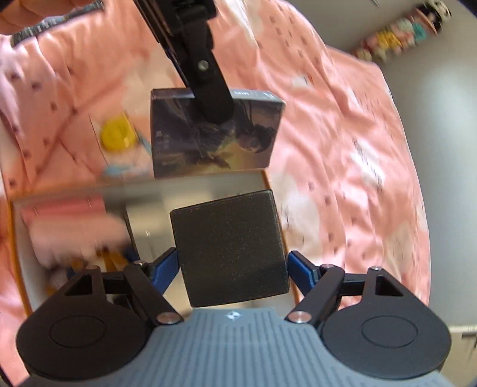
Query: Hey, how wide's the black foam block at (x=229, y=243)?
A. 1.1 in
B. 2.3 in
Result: B
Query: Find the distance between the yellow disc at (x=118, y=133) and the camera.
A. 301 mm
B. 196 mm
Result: A
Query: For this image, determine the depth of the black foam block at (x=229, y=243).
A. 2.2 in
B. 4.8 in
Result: B
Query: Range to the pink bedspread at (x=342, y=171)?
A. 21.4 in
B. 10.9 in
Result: A
